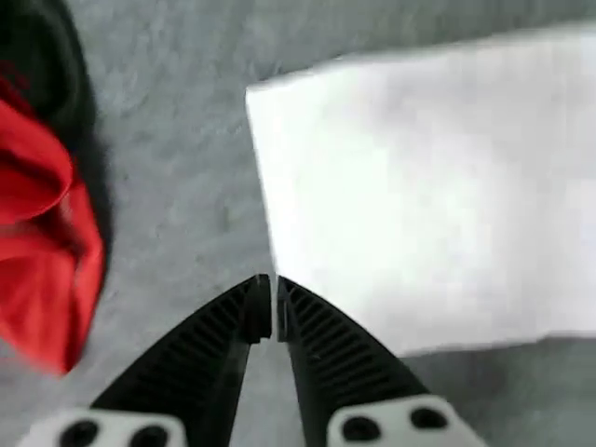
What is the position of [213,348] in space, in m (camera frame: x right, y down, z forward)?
(-0.017, 0.030, 0.098)

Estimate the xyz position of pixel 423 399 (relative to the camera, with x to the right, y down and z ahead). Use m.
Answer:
(0.025, 0.033, 0.078)

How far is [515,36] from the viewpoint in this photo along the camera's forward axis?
202 mm

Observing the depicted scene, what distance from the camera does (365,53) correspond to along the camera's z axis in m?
0.206

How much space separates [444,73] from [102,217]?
189mm

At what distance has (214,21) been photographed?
204mm

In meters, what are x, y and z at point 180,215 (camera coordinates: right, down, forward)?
(-0.057, -0.001, 0.224)

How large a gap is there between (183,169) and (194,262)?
1.99 inches

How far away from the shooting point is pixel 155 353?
0.310 ft

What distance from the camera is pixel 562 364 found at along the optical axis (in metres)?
0.236

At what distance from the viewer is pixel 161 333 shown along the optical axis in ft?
0.785

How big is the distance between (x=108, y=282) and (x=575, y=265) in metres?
0.252

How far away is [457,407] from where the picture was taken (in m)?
0.242

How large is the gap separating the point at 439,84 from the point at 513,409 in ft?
0.610

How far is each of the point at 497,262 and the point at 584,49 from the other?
0.364 ft

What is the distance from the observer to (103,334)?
0.240 metres

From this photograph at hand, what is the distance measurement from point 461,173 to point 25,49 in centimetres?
22.2

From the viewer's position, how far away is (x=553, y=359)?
0.236 m
